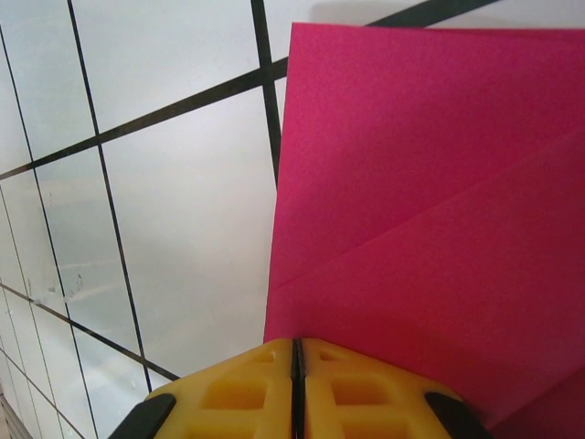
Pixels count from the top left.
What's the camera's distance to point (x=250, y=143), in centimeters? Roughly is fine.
Maybe 9 cm.
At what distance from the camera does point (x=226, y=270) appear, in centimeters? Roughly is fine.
11 cm, roughly.
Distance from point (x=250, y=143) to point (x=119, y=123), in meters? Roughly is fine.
0.07 m or so.
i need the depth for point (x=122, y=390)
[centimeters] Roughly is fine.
The depth is 19 cm.
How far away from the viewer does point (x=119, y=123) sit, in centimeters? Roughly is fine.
The depth is 13 cm.
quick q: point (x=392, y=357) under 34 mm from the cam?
No
